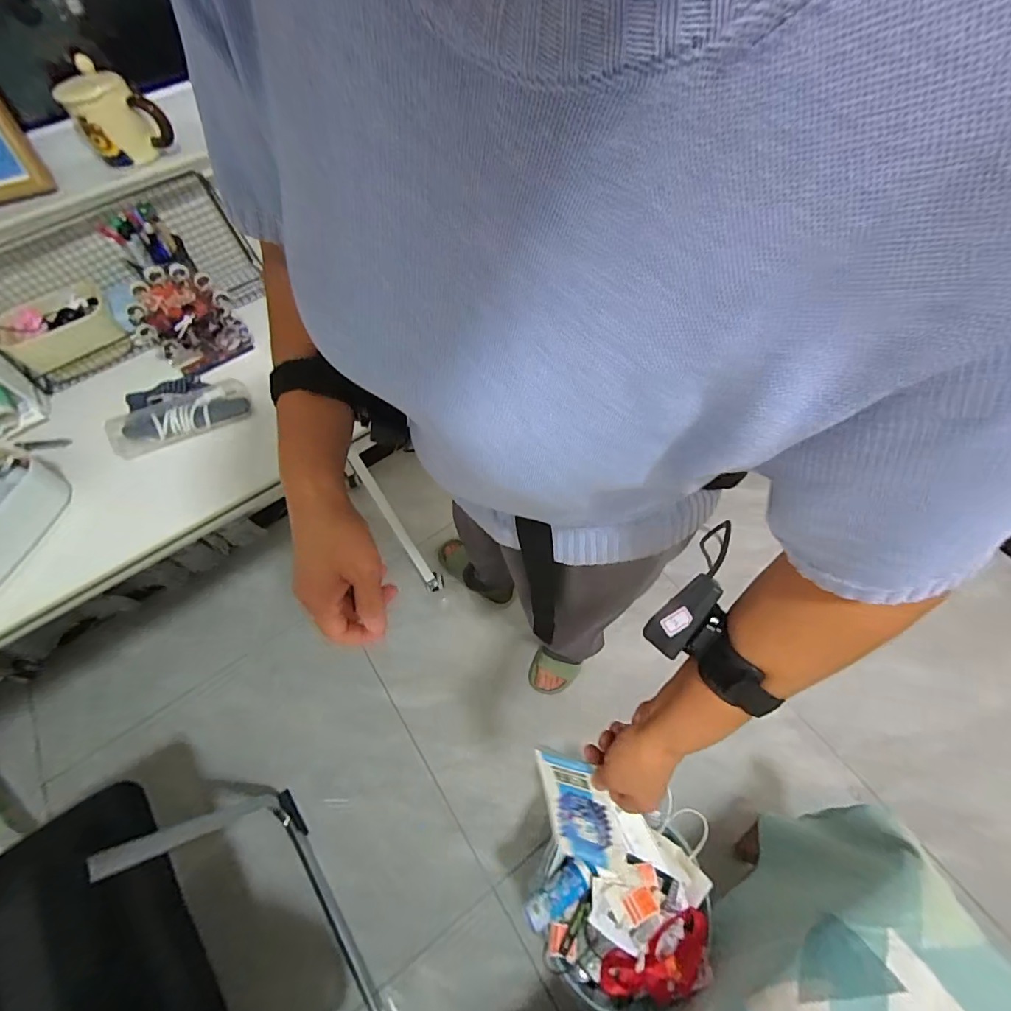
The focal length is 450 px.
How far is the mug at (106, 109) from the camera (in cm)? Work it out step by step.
Opposite edges: (71, 59), (175, 142)
Actual span ≈ 19.5 cm
Span in the image = √((175 − 71)² + (142 − 59)²) = 133 px
Depth = focal length × actual span ÷ span in the image = 450 × 19.5 ÷ 133 = 66.0 cm
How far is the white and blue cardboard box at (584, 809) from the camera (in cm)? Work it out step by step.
Opposite edges: (567, 755), (594, 869)
Actual span ≈ 12.1 cm
Span in the image = √((594 − 567)² + (869 − 755)²) = 117 px
Depth = focal length × actual span ÷ span in the image = 450 × 12.1 ÷ 117 = 46.5 cm
